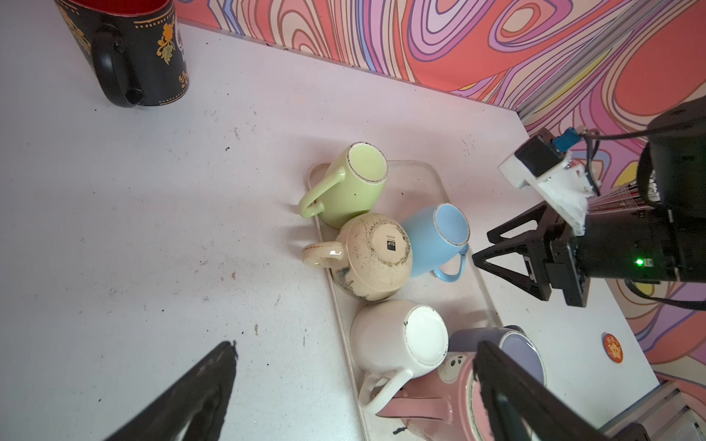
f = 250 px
<question>Compared to the pink mug @ 437,405, which way vertically is the beige mug @ 368,256 in the image, down or up?</question>
<answer>up</answer>
<question>To reach the tray @ 415,190 in this image, which way should the pink mug @ 437,405 go vertically?</question>
<answer>up</answer>
<question>Looking at this image, if the gripper moves 90 mm forward, will the fingertips travel beyond the beige mug @ 368,256?</question>
<answer>No</answer>
<question>Straight-line from the fingertips, is the blue mug @ 437,230 further than 500 mm away?</question>
<answer>No</answer>
